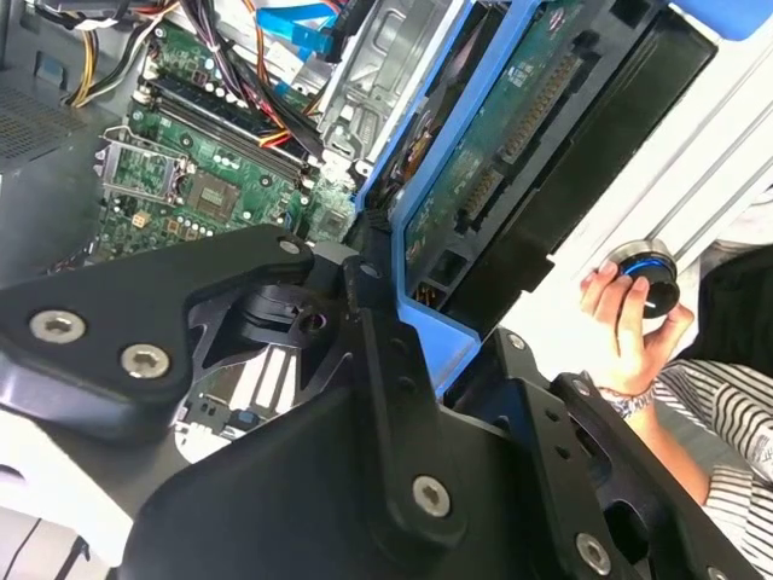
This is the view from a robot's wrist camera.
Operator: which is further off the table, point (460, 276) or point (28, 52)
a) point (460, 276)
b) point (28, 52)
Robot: a) point (460, 276)
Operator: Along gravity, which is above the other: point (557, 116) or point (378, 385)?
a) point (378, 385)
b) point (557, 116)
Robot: a) point (378, 385)
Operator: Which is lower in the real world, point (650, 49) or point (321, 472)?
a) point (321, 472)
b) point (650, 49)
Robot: b) point (650, 49)
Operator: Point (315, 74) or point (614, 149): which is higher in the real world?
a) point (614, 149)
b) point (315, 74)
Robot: a) point (614, 149)
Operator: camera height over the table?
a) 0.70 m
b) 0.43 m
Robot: b) 0.43 m
